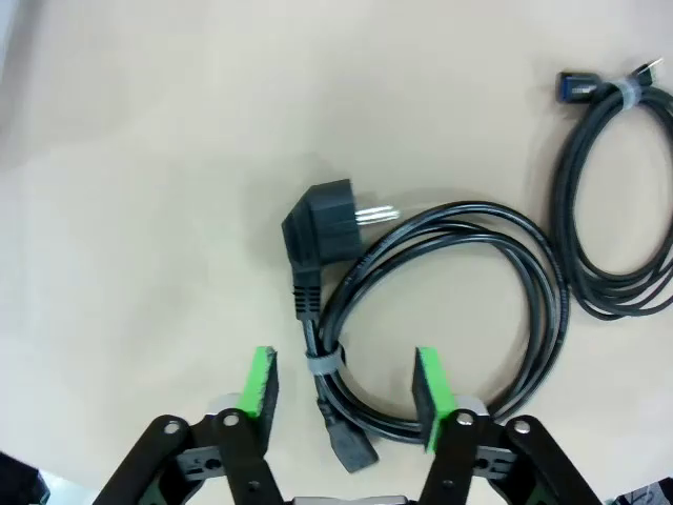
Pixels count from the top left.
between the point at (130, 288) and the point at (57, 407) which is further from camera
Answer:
The point at (57, 407).
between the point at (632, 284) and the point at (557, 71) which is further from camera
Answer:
The point at (632, 284).
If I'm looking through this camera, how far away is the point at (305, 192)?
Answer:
18.6 cm.
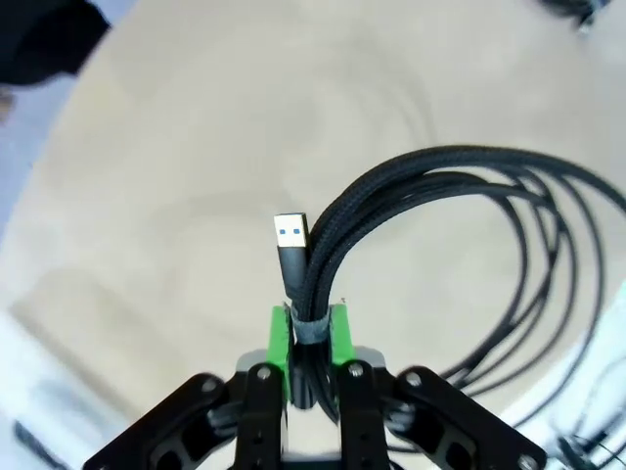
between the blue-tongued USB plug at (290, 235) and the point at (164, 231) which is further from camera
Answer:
The point at (164, 231).
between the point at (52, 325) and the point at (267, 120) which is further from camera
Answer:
The point at (52, 325).
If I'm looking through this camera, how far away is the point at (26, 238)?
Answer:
30.2 cm.
